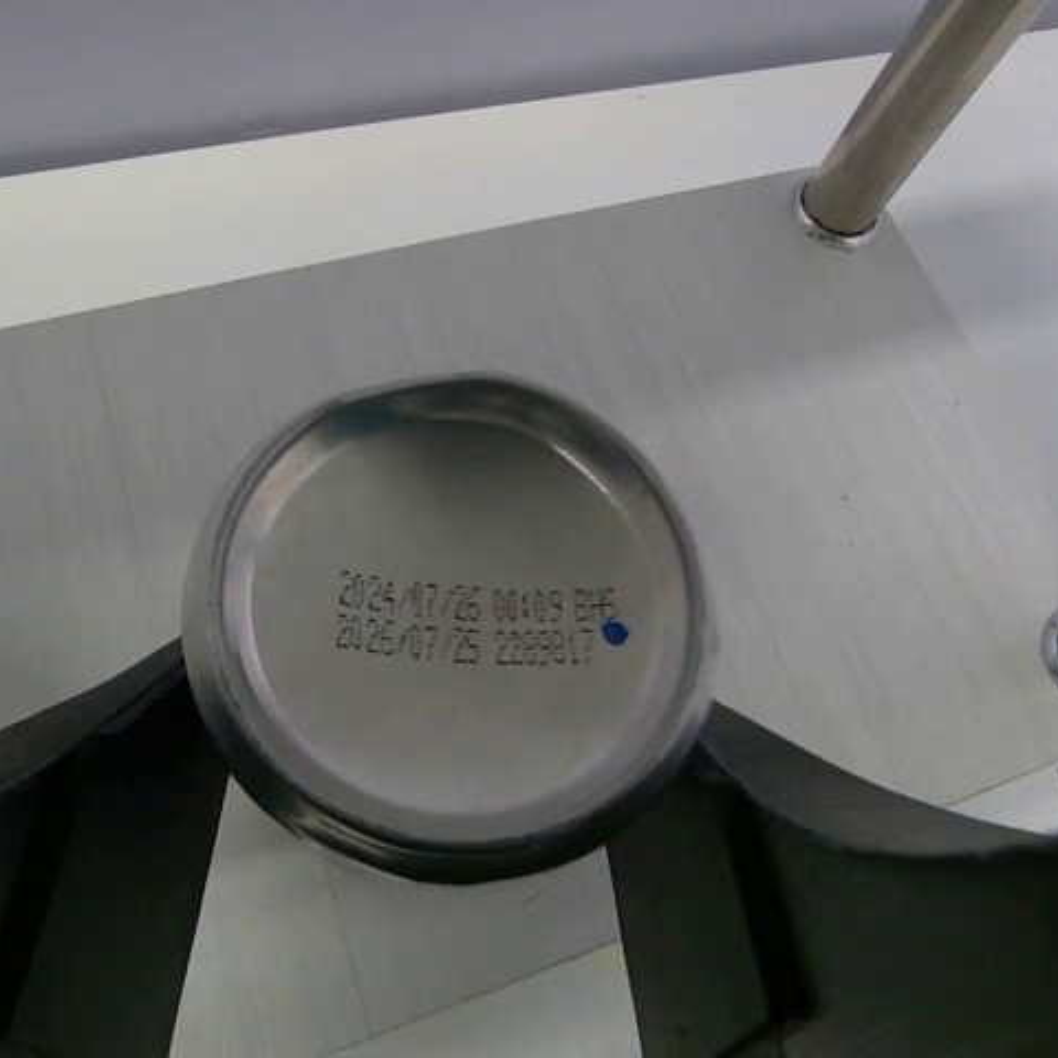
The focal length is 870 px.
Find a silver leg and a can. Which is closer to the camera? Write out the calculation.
Silver leg: pixel (959, 38), depth: about 21.7 cm
Can: pixel (448, 638), depth: about 8.4 cm
Depths: 8.4 < 21.7
Closer: can
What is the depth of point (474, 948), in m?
0.19
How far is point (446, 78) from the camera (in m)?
0.36
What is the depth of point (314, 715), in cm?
8.0
